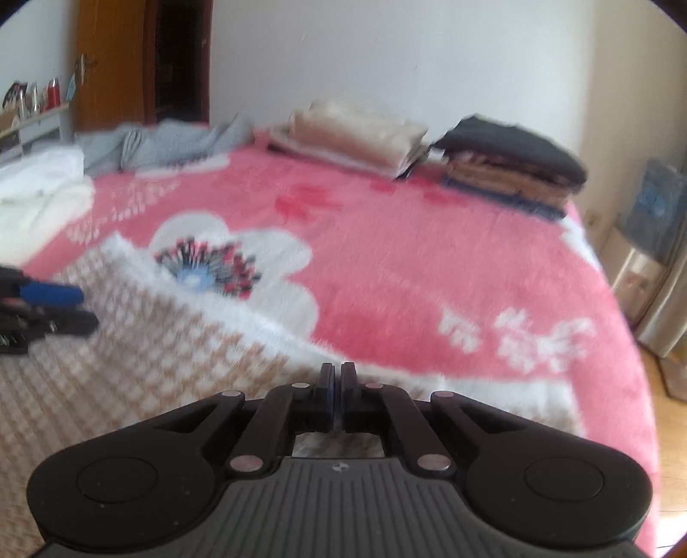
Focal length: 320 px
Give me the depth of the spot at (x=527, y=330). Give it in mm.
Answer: approximately 248 millimeters
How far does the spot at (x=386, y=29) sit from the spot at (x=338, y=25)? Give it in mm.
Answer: approximately 239 millimeters
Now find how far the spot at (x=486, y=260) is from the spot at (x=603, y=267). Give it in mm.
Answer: approximately 1327 millimeters
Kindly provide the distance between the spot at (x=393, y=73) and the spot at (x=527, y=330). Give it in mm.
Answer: approximately 1382 millimeters
